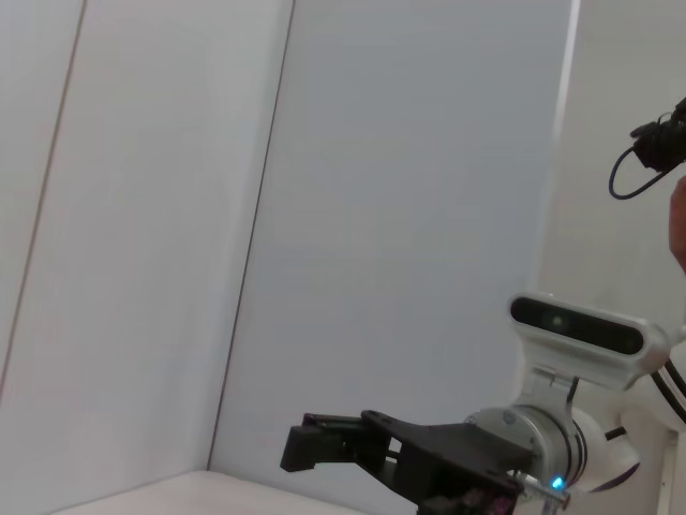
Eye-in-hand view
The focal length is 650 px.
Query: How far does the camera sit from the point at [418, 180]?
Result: The point at [418, 180] has a depth from the camera of 82.1 cm.
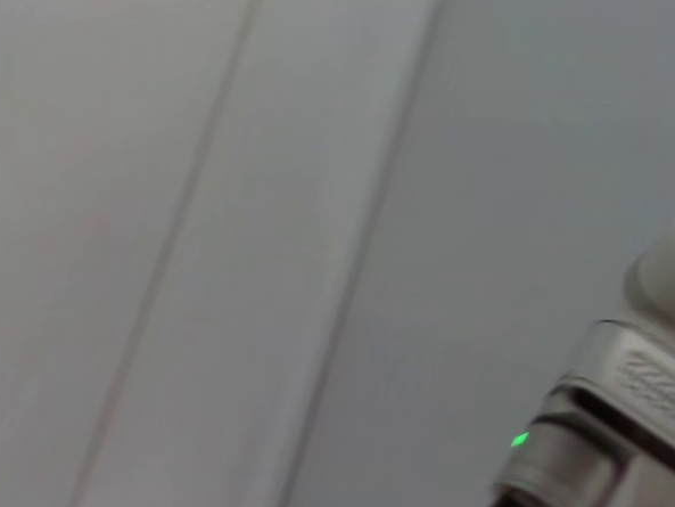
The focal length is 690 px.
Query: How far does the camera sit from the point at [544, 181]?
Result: The point at [544, 181] has a depth from the camera of 83.8 cm.
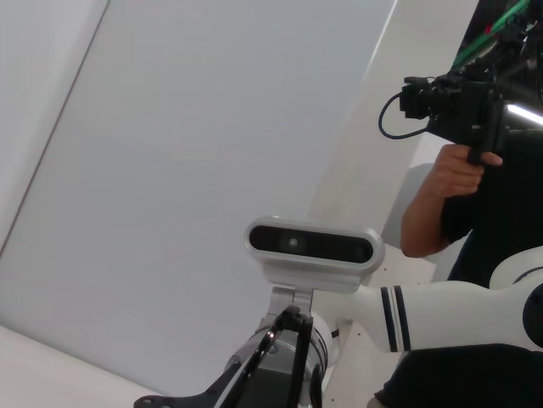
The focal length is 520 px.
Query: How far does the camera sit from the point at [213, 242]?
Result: The point at [213, 242] has a depth from the camera of 71.3 cm.
